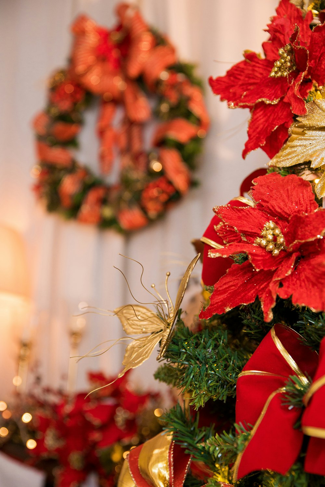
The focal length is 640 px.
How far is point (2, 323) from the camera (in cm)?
194.2
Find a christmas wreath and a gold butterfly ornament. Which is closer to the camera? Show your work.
Christmas wreath: pixel (133, 95), depth ≈ 166.8 cm
Gold butterfly ornament: pixel (147, 324), depth ≈ 62.6 cm
Comparison: 62.6 < 166.8
Closer to the camera: gold butterfly ornament
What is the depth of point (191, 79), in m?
1.529
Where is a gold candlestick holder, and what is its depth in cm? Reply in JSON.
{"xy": [74, 351], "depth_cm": 170.7}
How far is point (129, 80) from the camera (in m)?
1.695
